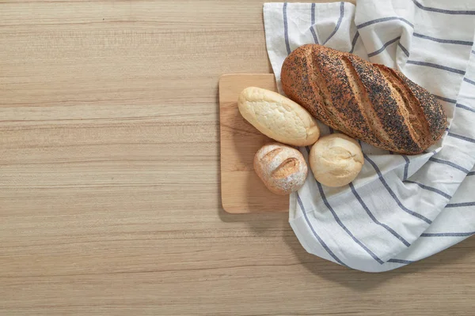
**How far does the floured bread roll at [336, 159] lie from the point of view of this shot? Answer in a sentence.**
Measured from the camera, the floured bread roll at [336, 159] is 94.1 centimeters away.

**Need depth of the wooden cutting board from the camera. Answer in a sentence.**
The distance from the camera to the wooden cutting board is 99.9 centimeters.

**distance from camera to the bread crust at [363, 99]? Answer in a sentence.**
In this image, the depth of the bread crust at [363, 99] is roughly 93.5 centimeters.

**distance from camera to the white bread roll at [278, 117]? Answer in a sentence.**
From where the picture was taken, the white bread roll at [278, 117] is about 94.2 centimeters away.

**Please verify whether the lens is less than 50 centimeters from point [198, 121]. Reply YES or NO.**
NO

